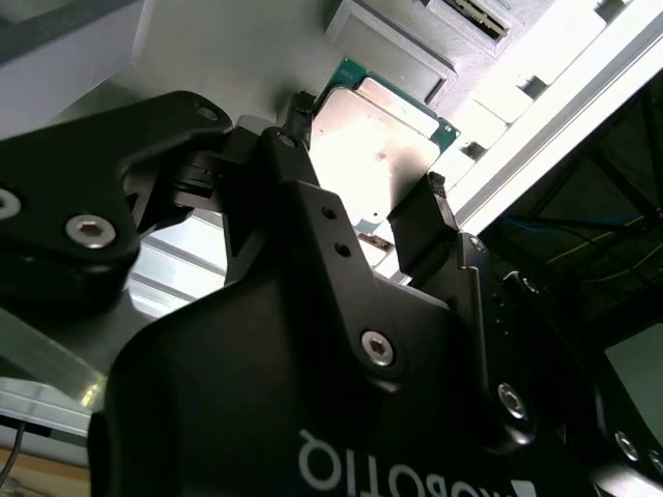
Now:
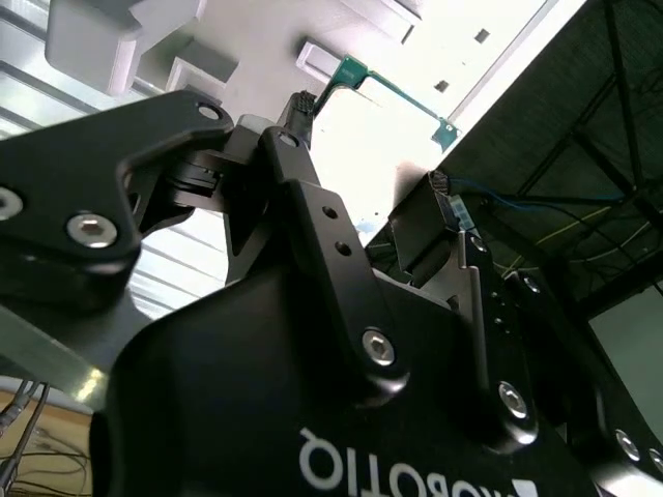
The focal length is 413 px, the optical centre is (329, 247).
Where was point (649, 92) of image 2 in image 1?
out of view
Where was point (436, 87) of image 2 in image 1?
[471, 151]
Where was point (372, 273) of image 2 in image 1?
on the gripper
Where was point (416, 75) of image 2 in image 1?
hidden
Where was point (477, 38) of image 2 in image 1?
[532, 90]
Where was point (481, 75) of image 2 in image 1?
[533, 136]
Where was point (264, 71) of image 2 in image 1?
hidden
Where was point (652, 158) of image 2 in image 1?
out of view
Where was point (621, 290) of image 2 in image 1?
[639, 318]
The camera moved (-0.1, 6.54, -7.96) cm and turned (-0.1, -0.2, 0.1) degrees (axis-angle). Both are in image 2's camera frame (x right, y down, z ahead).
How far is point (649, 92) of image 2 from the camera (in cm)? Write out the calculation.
Match in image 1: out of view, so can't triangulate
Estimated depth: about 109.9 cm
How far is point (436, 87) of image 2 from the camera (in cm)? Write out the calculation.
Match in image 1: (471, 151)
Lens distortion: small
Corrected for the turn = (471, 151) rotated by (0.1, 0.2, -0.1) degrees = (473, 150)
Disparity in y = 150 - 87 = 63 px
Pixels from centre = 150 - 247 = -97 px
Depth = (focal length * move down - pixels from centre * move ahead) / disparity = (413 * 6.54 - (-97) * (-7.96)) / 63 = (2701.02 - 772.12) / 63 = 1928.9 / 63 = 30.6 cm
